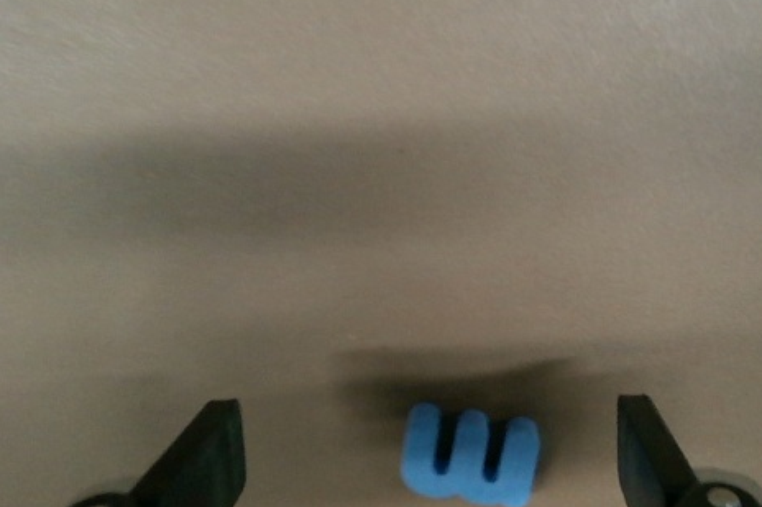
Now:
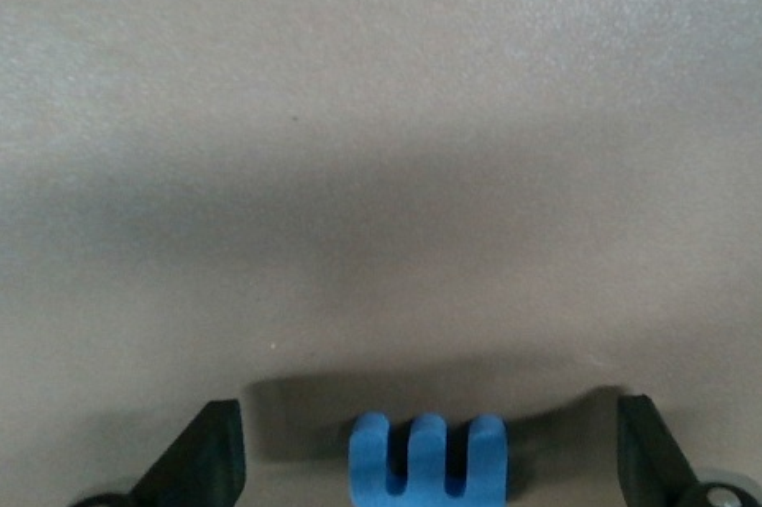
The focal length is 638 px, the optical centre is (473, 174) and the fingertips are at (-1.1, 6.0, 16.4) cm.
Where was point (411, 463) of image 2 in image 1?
[457, 448]
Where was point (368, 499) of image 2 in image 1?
[416, 475]
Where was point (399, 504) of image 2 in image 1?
[442, 482]
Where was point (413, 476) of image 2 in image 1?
[455, 458]
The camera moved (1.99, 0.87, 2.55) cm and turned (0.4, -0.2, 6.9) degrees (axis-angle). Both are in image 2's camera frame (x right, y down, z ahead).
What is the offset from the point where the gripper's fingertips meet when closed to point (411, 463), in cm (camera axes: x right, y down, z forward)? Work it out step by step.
In image 1: (457, 448)
Lens distortion: small
Corrected for the turn = (457, 448) rotated by (-0.4, 0.2, -6.9) degrees = (493, 453)
Parallax in x = 493 − 411 = 82 px
Pixels from centre = 493 − 473 = 20 px
Depth = (focal length × move right − pixels from centre × move ahead) / parallax = (638 × 1.99 − 20 × 2.55) / 82 = (1269.62 − 51) / 82 = 1218.62 / 82 = 14.9 cm
Right of the camera = (x − centre x) × depth / focal length = (411 − 473) × 14.9 / 638 = -1.4 cm
Down from the camera = (y − centre y) × depth / focal length = (463 − 174) × 14.9 / 638 = 6.7 cm
Offset = (right, down, depth) − fingertips = (-1.4, 6.7, 14.9) − (-1.1, 6.0, 16.4) = (-0.3, 0.7, -1.5) cm
Between the fingers? yes
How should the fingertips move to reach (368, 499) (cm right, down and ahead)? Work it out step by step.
In image 1: (416, 475)
Lens distortion: small
Corrected for the turn = (416, 475) rotated by (-0.4, 0.2, -6.9) degrees = (455, 485)
Parallax in x = 455 − 368 = 87 px
Pixels from centre = 455 − 473 = -18 px
Depth = (focal length × move right − pixels from centre × move ahead) / parallax = (638 × 1.99 − (-18) × 2.55) / 87 = (1269.62 − (-45.9)) / 87 = 1315.52 / 87 = 15.1 cm
Right of the camera = (x − centre x) × depth / focal length = (368 − 473) × 15.1 / 638 = -2.5 cm
Down from the camera = (y − centre y) × depth / focal length = (499 − 174) × 15.1 / 638 = 7.7 cm
Offset = (right, down, depth) − fingertips = (-2.5, 7.7, 15.1) − (-1.1, 6.0, 16.4) = (-1.4, 1.7, -1.3) cm
Between the fingers? maybe
